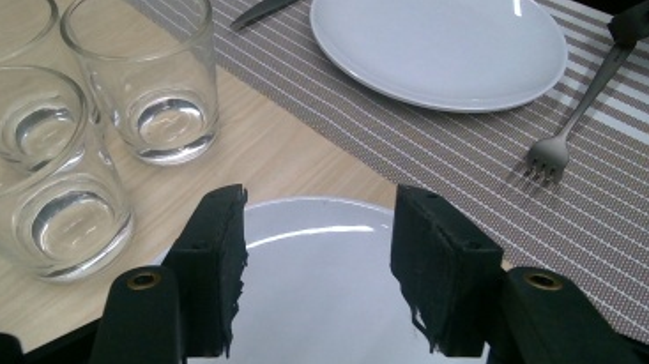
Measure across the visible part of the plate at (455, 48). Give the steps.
True size ≈ 18.8 cm
Edges: (324, 49), (566, 49)
Apparent size = 566 - 324 = 242 px
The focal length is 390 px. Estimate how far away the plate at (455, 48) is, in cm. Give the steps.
Distance from the camera = focal length * true size / apparent size = 390 * 18.8 / 242 = 30.3 cm
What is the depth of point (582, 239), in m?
0.222
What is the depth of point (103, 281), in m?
0.202
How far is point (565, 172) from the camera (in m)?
0.250
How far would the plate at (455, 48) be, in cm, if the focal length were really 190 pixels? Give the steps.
Distance from the camera = focal length * true size / apparent size = 190 * 18.8 / 242 = 14.8 cm
